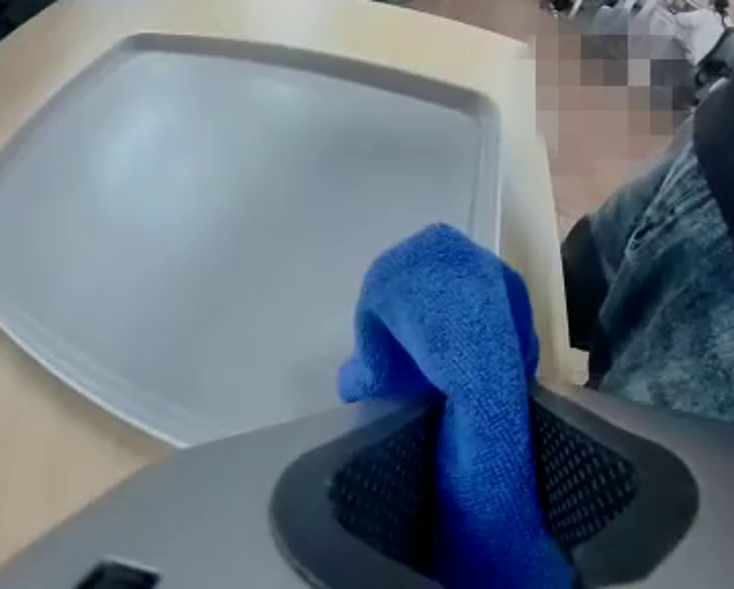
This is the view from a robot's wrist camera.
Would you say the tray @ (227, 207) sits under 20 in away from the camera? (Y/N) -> Y
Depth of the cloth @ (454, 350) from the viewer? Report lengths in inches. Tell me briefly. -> 3.4 in.
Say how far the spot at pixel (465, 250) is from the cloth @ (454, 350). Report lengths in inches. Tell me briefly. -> Looks like 1.3 in.
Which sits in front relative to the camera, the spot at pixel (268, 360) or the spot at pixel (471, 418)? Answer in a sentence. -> The spot at pixel (471, 418) is closer to the camera.
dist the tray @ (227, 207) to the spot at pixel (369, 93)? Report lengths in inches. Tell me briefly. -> Best guess: 5.6 in.
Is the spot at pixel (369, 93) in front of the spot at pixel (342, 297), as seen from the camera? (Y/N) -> N
